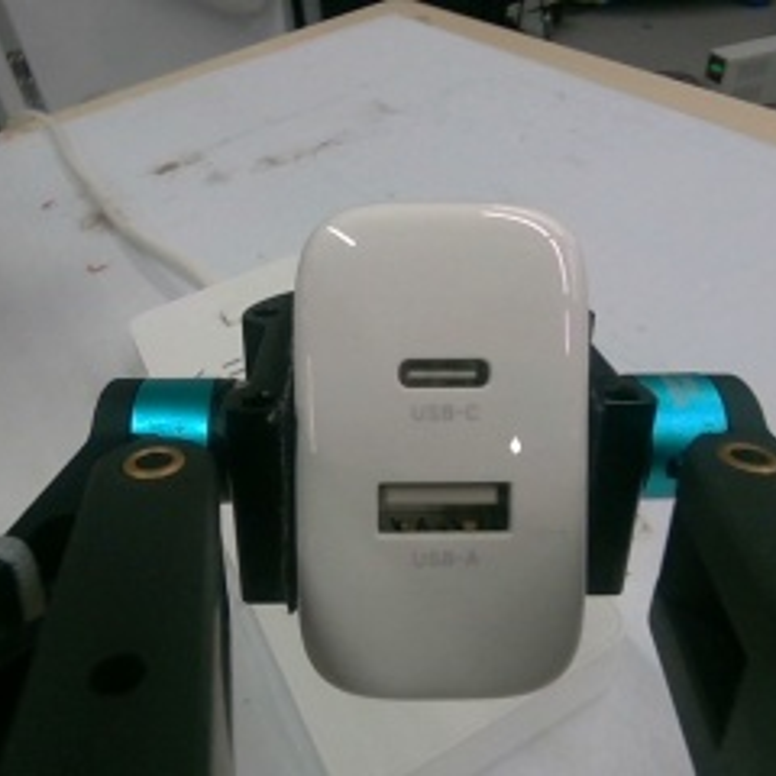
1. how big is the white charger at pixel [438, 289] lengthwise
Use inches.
Around 2.3 inches long.
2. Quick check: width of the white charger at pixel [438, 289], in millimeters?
That'd be about 35 millimeters.
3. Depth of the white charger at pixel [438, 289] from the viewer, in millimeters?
Depth: 83 millimeters.
